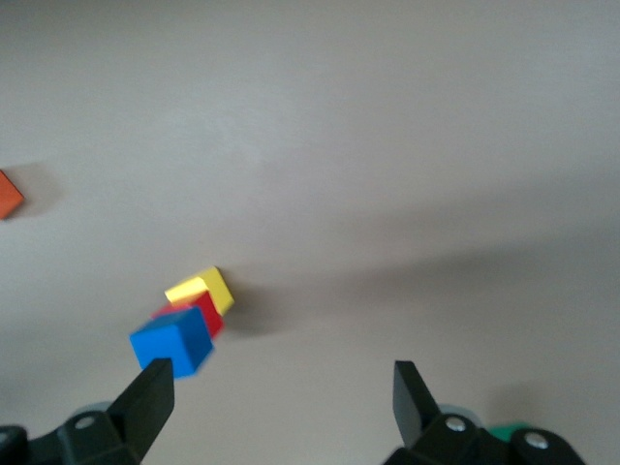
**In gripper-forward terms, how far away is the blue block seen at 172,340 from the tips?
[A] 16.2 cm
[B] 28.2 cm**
A

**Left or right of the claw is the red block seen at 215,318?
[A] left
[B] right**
A

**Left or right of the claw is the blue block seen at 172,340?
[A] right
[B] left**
B

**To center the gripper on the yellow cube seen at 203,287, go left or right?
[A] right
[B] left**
B

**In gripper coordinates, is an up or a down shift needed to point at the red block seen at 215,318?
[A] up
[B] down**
B

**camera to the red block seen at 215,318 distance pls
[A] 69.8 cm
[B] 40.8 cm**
B

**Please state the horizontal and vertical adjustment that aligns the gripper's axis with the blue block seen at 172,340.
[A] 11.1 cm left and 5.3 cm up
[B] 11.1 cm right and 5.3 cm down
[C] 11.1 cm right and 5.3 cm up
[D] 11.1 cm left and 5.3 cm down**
D

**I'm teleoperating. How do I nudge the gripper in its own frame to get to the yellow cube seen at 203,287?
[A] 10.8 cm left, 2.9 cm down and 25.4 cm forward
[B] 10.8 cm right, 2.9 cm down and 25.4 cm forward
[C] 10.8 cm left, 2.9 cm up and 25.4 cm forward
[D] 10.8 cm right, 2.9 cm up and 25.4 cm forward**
A

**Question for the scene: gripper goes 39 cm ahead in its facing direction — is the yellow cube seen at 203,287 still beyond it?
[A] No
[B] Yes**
A

